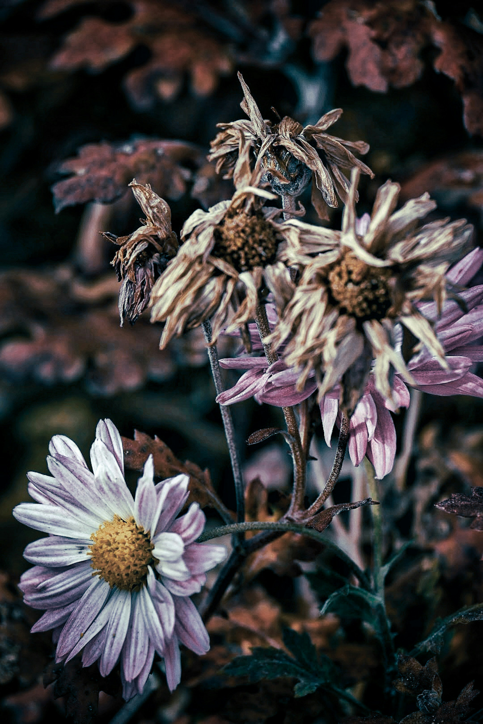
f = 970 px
What's the as-the-crow-flies distance from the shriveled bud near <143, 253> to the withered flower near <370, 295>? Measure in inches.
=> Around 2.0 in, point to point.
What's the as-the-crow-flies distance from the flower disc florets near <122, 553> to the flower stem near <289, 420>? Measure in inches.
=> Around 1.9 in, point to point.
What's the as-the-crow-flies distance from the withered leaf near <122, 167> to the spot at <334, 330>? Measure in inches.
=> Around 5.3 in, point to point.
What's the as-the-crow-flies distance from the spot at <411, 41> to the spot at <319, 343>? Measure in inches.
=> Around 6.2 in, point to point.
The shriveled bud near <143, 253> or the withered leaf near <122, 167>: which one is farther away from the camera?
=> The withered leaf is farther.
depth of the flower stem near <289, 420>
Measure in inches.
=> That's 8.5 in.
